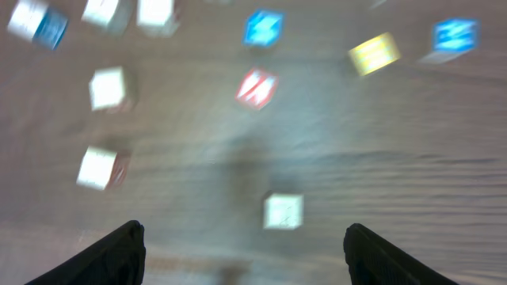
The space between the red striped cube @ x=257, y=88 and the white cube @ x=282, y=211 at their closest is 8.5 cm.
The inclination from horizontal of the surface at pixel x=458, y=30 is 6 degrees.
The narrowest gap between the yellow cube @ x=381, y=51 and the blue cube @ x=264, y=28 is 7.5 cm.
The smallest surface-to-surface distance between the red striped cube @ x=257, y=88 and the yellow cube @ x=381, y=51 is 7.9 cm.
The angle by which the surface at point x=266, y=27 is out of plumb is 84 degrees.
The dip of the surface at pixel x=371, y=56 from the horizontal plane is 6 degrees.
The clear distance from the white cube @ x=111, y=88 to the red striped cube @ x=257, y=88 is 10.9 cm.
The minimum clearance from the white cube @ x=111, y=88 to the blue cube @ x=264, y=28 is 12.4 cm.
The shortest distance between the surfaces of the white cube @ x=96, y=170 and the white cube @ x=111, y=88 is 3.7 cm.
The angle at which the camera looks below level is 87 degrees.
